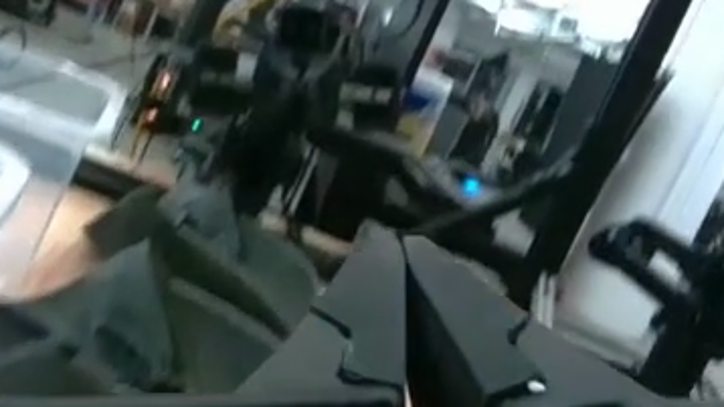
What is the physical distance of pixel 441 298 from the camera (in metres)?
0.08

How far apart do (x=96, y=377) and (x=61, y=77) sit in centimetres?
27.8

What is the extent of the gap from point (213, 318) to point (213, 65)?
0.758 ft

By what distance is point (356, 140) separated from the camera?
1.19 meters

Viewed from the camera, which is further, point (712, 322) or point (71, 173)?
point (712, 322)

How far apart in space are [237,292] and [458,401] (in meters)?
0.48

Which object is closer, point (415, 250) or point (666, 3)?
point (415, 250)

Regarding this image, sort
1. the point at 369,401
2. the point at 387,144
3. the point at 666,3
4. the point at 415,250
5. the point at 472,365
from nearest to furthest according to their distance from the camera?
the point at 369,401
the point at 472,365
the point at 415,250
the point at 666,3
the point at 387,144

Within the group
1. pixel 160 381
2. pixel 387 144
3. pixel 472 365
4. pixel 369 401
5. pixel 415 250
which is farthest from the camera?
pixel 387 144

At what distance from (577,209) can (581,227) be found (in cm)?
3.7

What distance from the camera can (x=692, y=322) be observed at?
89.9cm

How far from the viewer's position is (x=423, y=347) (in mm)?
86

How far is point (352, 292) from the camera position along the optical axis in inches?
3.22

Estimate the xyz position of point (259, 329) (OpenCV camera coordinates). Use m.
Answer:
(-0.080, 0.097, 0.519)

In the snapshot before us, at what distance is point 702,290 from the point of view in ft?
2.94

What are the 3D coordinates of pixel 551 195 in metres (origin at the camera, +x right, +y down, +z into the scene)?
(0.239, -0.011, 0.837)

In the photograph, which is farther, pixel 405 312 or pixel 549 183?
pixel 549 183

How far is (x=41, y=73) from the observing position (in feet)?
1.65

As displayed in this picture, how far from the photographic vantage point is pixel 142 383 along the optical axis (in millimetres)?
401

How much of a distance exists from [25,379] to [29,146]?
0.460ft

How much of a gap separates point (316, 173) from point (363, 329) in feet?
3.74

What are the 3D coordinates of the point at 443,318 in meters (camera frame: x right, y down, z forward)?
(0.009, 0.013, 0.078)

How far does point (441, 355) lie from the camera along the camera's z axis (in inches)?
3.08
